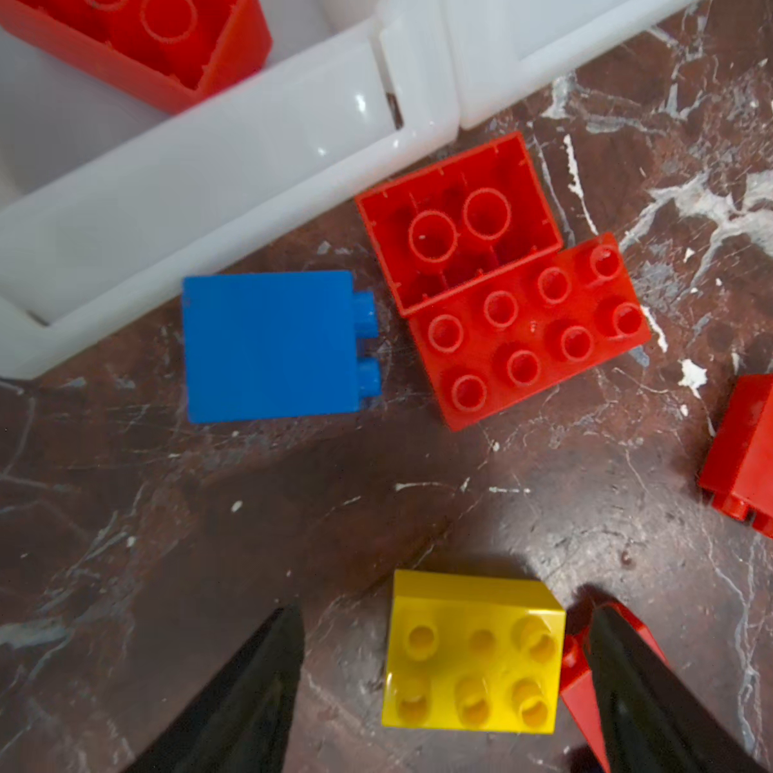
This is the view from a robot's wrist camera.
Does the blue brick seen at (271, 345) sit sideways between the yellow brick seen at (472, 652) and the image's right edge?
Options: yes | no
-> no
If a finger tracing straight across the picture must touch the blue brick seen at (271, 345) before the yellow brick seen at (472, 652), does it start from the right or left?
Options: right | left
-> left
